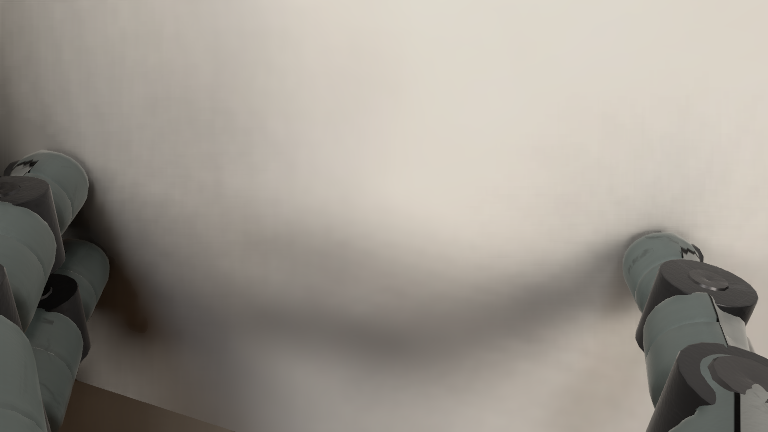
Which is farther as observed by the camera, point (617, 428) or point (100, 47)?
point (617, 428)

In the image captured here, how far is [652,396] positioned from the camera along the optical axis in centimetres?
9.1

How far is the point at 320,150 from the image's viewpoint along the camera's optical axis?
0.121m

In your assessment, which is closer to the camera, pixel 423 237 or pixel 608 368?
pixel 423 237

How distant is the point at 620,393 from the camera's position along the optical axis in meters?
0.157

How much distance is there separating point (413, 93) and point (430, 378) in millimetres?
85

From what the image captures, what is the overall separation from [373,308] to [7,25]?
0.107 meters

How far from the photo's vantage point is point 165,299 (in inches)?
5.45

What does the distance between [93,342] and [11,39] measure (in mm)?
82

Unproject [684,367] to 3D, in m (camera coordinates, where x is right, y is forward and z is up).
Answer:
(0.047, 0.079, -0.024)

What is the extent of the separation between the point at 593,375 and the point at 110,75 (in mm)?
152

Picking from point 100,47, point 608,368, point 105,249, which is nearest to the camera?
point 100,47

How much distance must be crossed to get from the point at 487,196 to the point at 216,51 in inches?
2.81

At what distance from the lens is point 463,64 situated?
113mm

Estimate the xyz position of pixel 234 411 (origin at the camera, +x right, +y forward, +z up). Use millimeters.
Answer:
(-46, 157, -60)

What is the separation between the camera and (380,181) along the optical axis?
0.125 m

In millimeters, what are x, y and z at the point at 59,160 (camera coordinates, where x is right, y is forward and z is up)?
(-72, 113, 12)

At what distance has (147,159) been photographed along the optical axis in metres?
0.121

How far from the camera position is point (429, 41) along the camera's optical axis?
11.1 centimetres

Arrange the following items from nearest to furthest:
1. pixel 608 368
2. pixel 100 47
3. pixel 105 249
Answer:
1. pixel 100 47
2. pixel 105 249
3. pixel 608 368

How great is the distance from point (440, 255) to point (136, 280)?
0.081 metres

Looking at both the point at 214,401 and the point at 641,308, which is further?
the point at 214,401

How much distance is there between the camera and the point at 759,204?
0.129m
